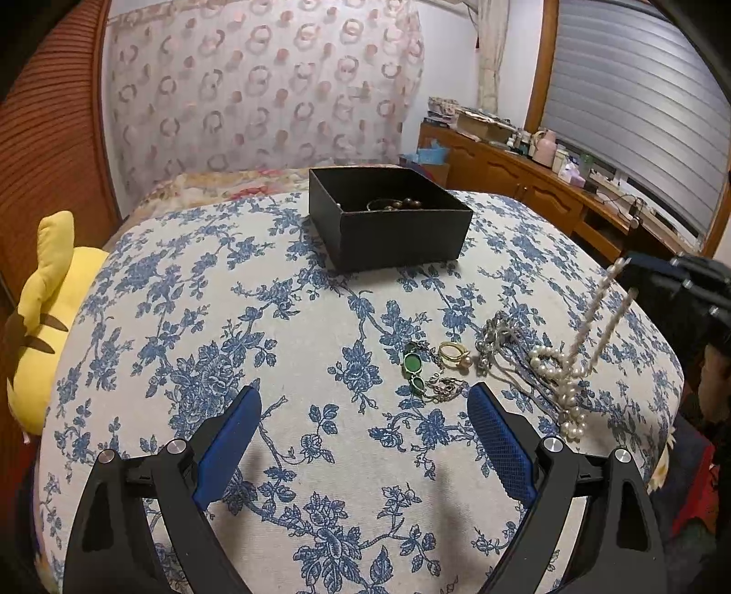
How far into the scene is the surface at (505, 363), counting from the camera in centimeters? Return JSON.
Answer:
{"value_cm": 18.5}
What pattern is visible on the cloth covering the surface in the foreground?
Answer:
The cloth has a blue floral pattern with leaves and vines on a whitish background.
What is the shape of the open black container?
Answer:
A rectangular box
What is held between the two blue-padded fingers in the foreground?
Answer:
Nothing
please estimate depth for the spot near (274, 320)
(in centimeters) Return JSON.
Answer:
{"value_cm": 19.3}
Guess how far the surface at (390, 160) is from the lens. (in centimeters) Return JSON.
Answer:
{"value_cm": 206.0}
